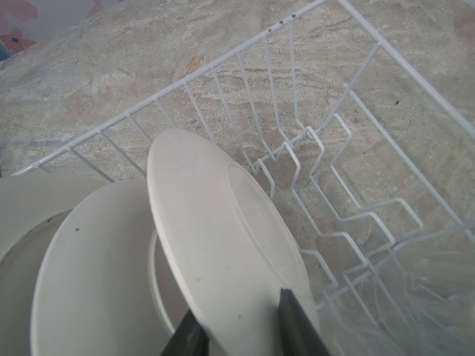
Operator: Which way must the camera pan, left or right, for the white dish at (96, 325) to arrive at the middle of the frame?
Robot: left
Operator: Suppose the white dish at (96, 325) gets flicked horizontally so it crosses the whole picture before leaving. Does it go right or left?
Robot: right
